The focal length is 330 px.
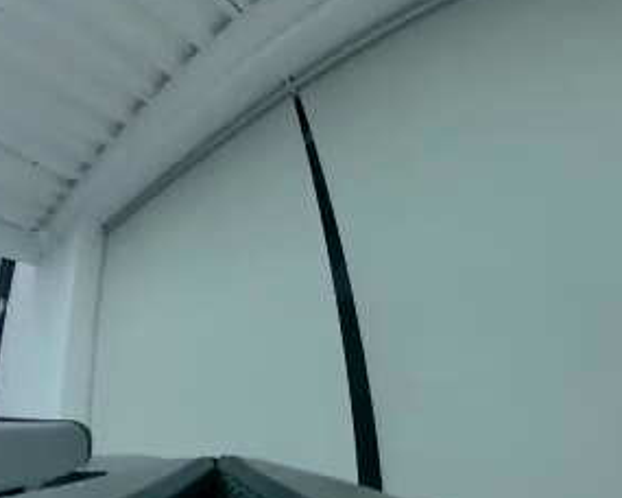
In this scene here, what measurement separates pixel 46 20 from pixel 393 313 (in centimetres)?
201.4

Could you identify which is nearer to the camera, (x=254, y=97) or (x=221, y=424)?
(x=221, y=424)

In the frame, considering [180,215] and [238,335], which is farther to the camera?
[180,215]

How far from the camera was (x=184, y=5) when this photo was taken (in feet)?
4.49

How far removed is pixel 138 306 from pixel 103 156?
1.14 meters

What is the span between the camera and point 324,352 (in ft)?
3.44

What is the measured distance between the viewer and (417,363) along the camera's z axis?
929 mm

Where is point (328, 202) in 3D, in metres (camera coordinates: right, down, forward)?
(0.067, -0.175, 1.267)

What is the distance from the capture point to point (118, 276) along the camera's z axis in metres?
1.89

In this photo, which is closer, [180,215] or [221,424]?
[221,424]

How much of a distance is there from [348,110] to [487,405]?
1.15 metres

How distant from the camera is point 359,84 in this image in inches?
53.92

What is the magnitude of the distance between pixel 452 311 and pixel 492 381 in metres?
0.21

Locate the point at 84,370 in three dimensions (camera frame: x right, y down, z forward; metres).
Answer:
(-1.436, 0.770, 1.682)

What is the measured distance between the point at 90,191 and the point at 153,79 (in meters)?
0.96

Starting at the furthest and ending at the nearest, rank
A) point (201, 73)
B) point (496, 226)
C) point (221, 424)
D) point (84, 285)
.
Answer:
point (84, 285) > point (201, 73) > point (221, 424) > point (496, 226)

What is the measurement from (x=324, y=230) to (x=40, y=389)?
226.0 centimetres

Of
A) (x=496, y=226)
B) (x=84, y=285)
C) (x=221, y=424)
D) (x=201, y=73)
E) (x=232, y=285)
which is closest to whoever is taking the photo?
(x=496, y=226)

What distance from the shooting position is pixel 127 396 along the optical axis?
145.1 centimetres

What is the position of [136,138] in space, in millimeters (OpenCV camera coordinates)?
(-1011, -701, 1775)

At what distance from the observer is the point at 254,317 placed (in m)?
1.23

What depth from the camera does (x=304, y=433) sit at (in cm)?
97.0

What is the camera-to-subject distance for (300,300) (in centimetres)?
116.5
